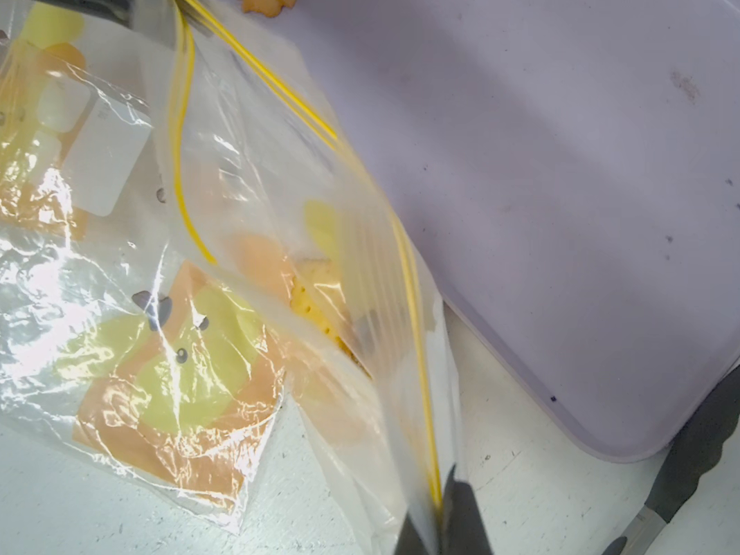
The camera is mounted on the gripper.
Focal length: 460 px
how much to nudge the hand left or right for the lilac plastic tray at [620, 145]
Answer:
135 millimetres right to line up with the lilac plastic tray.
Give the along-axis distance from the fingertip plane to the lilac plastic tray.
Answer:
221 millimetres in the pointing direction.
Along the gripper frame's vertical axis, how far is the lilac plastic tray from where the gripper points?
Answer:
11 millimetres up.
